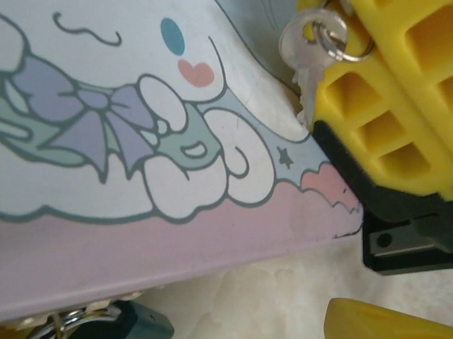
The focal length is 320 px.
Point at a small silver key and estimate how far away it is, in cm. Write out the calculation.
Position in the image: (305, 56)
Opposite edges: (279, 51), (325, 70)
Apparent size = √((325 - 279)² + (70 - 51)²) = 50 px
Real size ≈ 1.2 cm
Distance = focal length · real size / apparent size = 320 · 1.2 / 50 = 7.7 cm
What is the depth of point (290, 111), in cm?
8.4
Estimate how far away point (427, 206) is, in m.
0.083
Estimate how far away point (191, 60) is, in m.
0.064
